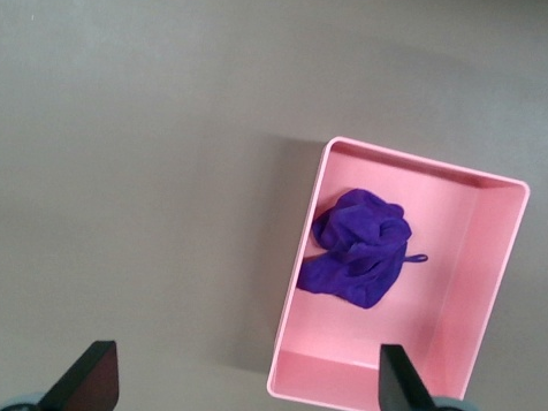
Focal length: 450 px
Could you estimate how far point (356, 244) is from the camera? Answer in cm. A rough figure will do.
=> 56
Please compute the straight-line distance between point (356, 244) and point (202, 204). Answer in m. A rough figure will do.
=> 0.21
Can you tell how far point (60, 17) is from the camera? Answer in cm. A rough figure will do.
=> 56
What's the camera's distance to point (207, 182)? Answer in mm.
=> 599
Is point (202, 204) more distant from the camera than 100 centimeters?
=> no
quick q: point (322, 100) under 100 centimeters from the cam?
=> yes
